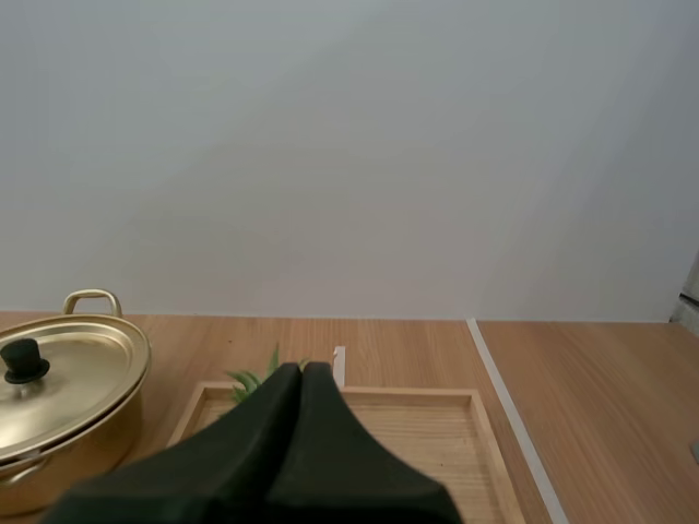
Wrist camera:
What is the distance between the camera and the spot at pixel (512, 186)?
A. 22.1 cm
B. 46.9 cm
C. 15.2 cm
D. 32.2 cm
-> B
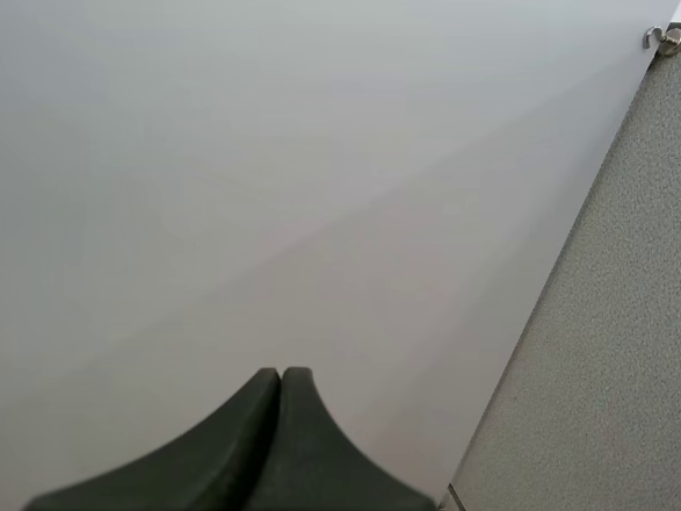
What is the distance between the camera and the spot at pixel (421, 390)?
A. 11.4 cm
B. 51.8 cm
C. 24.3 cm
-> B
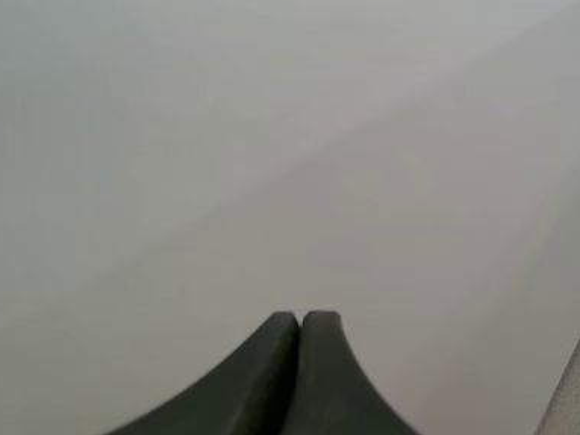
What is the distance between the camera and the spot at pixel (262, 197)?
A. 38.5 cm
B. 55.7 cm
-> A
